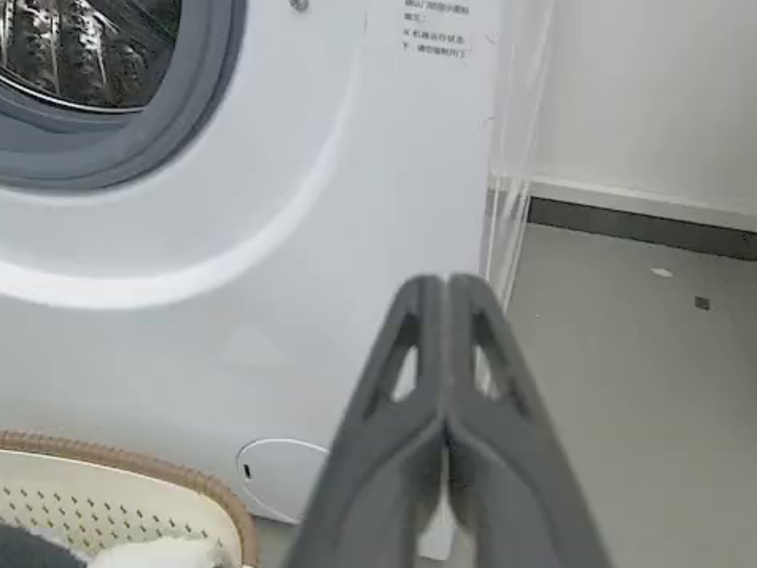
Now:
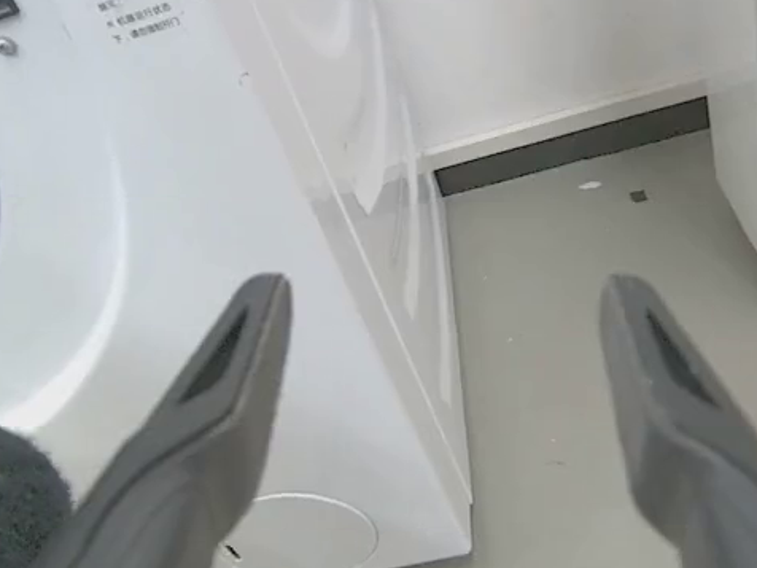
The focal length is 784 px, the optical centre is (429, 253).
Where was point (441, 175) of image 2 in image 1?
[534, 203]
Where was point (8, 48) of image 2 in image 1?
[300, 3]
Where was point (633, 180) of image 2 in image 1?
[703, 285]
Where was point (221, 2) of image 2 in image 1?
[503, 51]
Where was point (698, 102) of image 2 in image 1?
out of view
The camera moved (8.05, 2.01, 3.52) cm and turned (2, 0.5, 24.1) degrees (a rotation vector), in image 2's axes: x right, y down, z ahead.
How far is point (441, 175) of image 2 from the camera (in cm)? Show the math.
In image 1: (534, 203)
Lens distortion: small
Without the rotation = (534, 203) rotated by (-2, -0.5, -24.1) degrees = (503, 193)
Shift in x = 503 - 441 = 62 px
Pixels from centre = 503 - 429 = 74 px
Depth = (focal length × move right - pixels from centre × move ahead) / shift = (784 × 8.05 - 74 × 3.52) / 62 = (6311.2 - 260.48) / 62 = 6050.72 / 62 = 97.6 cm
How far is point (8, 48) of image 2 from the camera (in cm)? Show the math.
In image 1: (300, 3)
Lens distortion: small
Without the rotation = (300, 3) rotated by (-2, -0.5, -24.1) degrees = (210, 107)
Shift in x = 210 - 8 = 202 px
Pixels from centre = 210 - 429 = -219 px
Depth = (focal length × move right - pixels from centre × move ahead) / shift = (784 × 8.05 - (-219) × 3.52) / 202 = (6311.2 - (-770.88)) / 202 = 7082.08 / 202 = 35.1 cm
